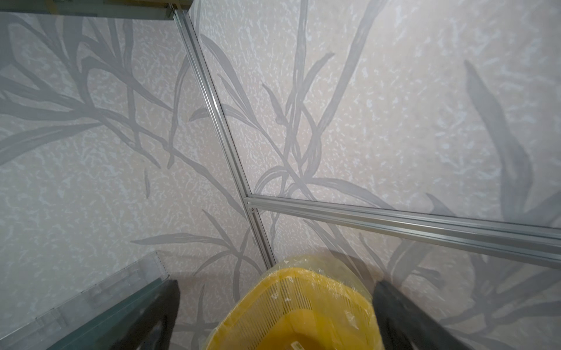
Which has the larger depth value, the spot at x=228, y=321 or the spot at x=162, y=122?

The spot at x=162, y=122

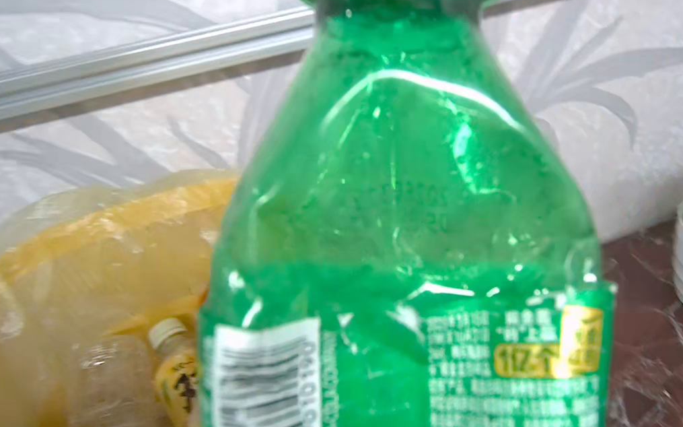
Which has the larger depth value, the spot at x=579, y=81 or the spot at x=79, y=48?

The spot at x=579, y=81

